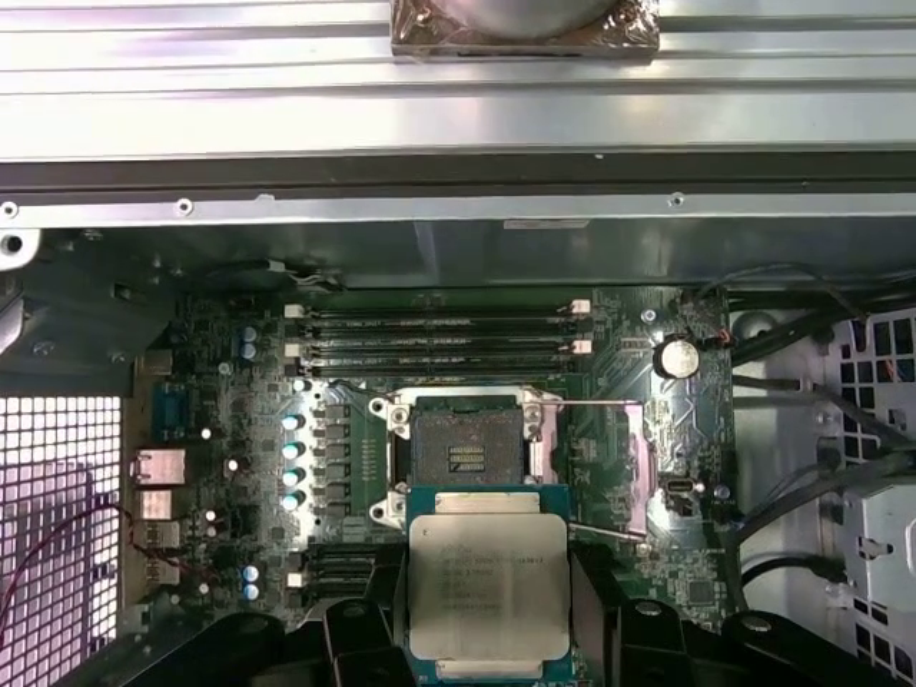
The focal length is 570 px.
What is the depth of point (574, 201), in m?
0.159
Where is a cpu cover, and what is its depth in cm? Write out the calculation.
Location: (427, 27)
Edges: (392, 29), (659, 29)
Apparent span = 659 - 392 = 267 px
Physical span ≈ 15.7 cm
Distance from the camera = focal length · physical span / apparent span = 570 · 15.7 / 267 = 33.5 cm
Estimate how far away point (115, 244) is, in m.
0.206
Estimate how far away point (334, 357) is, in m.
0.303
